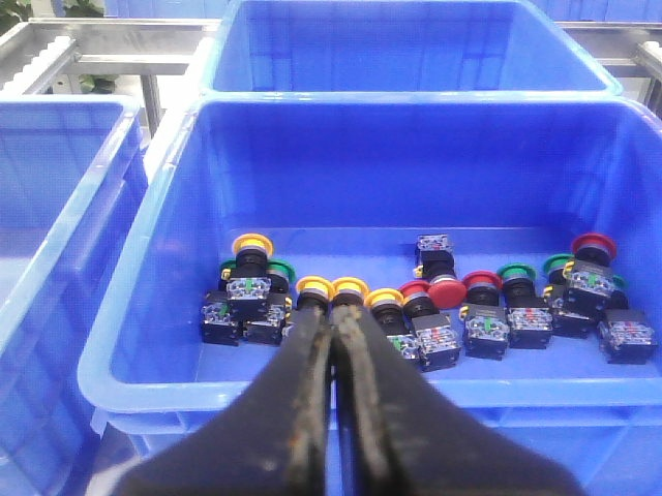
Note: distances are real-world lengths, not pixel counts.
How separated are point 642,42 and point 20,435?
4.250ft

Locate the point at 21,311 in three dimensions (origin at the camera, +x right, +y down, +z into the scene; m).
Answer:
(-0.175, 0.049, 0.289)

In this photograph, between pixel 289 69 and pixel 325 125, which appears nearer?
pixel 325 125

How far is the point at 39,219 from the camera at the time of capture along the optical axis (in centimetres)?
56.2

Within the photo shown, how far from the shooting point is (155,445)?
0.271m

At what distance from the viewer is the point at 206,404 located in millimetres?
242

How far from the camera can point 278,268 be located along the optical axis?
0.489 meters

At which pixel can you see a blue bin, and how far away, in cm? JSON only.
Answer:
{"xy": [145, 341], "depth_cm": 31.5}

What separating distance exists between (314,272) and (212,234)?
4.38 inches

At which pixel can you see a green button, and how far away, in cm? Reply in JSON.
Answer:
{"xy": [278, 274], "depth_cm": 48.2}

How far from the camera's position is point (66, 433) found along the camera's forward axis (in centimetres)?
34.0

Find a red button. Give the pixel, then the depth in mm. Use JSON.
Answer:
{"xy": [446, 293], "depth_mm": 481}

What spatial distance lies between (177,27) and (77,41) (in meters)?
0.216

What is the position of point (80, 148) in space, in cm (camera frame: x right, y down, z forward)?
(-24.9, -7.6, 50.5)

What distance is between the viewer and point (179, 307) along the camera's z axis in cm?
38.9

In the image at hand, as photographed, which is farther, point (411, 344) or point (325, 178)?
point (325, 178)

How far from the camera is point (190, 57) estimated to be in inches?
43.10

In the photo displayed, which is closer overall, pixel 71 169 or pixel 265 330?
pixel 265 330

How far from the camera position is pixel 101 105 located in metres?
0.476

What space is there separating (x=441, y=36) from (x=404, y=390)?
758mm
